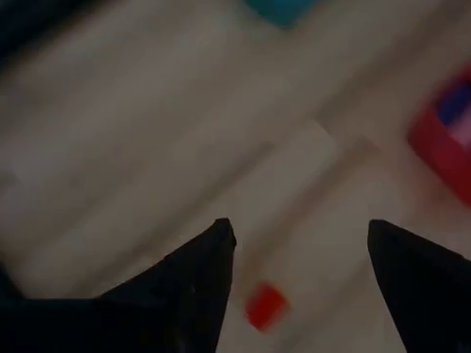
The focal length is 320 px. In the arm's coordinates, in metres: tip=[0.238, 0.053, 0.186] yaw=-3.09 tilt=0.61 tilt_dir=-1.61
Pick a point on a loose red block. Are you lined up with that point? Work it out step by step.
Loose red block: pixel (266, 304)
Where the gripper would land, going straight down: (274, 252)
Gap right in the image: about -0.008 m
Gap up in the image: about -0.045 m
Image right, in the arm's axes = (cos(yaw), sin(yaw)) = (cos(-3.09), sin(-3.09)) = (-0.999, -0.052)
Image up, in the arm's axes = (-sin(yaw), cos(yaw)) = (0.052, -0.999)
Move = gap right * image right + gap up * image up = -0.008 * (-0.999, -0.052) + (-0.045) * (0.052, -0.999) = (0.006, 0.045) m
Target = tip + move = (0.238, 0.053) + (0.006, 0.045) = (0.244, 0.098) m
Length of the move = sqrt(0.006^2 + 0.045^2) = 0.045 m
Lined up (within 0.02 m)? 0.045 >= 0.02, so no
